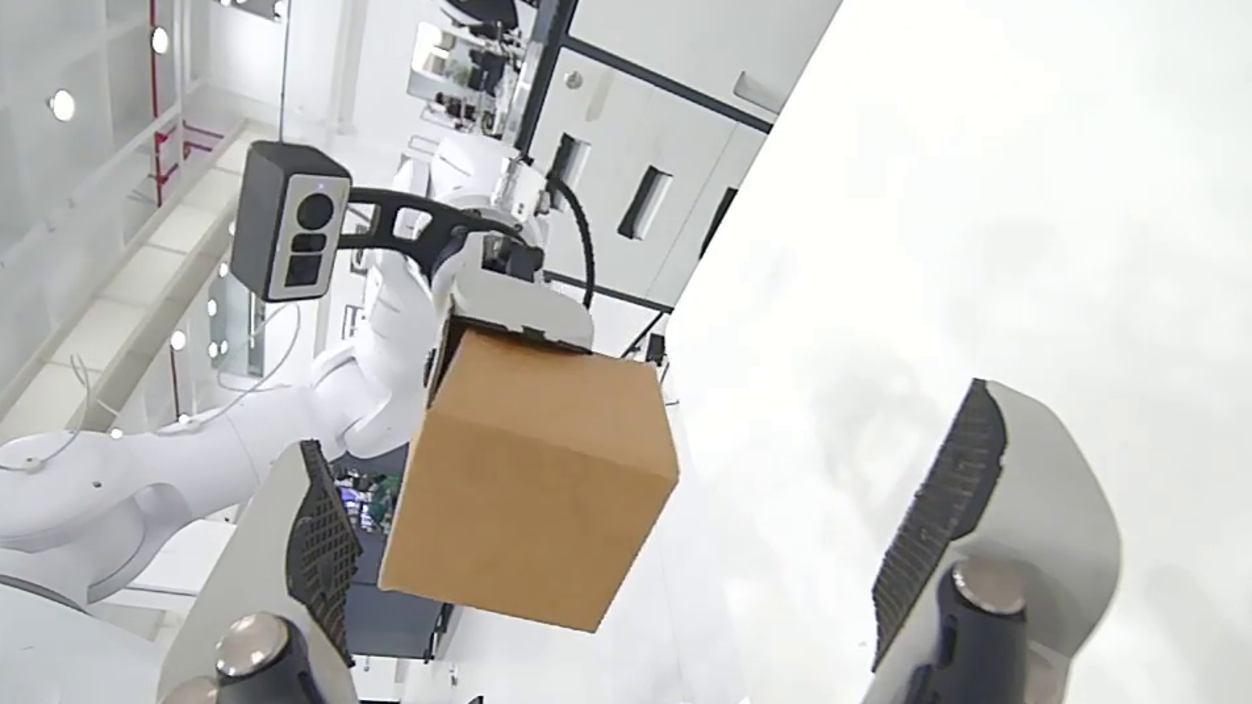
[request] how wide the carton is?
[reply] 80 millimetres
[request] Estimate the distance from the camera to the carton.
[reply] 200 millimetres
